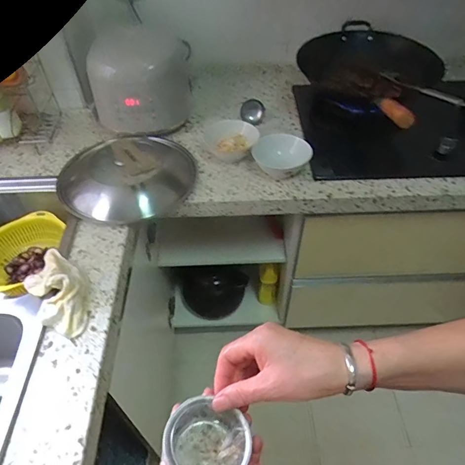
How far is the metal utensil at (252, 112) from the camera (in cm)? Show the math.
Endpoints: (253, 98), (253, 125)
Real size: about 7.4 cm
Size in pixels = 125 - 98 = 27 px
Focal length: about 380 px
Depth = focal length * real size / size in pixels = 380 * 7.4 / 27 = 104.1 cm
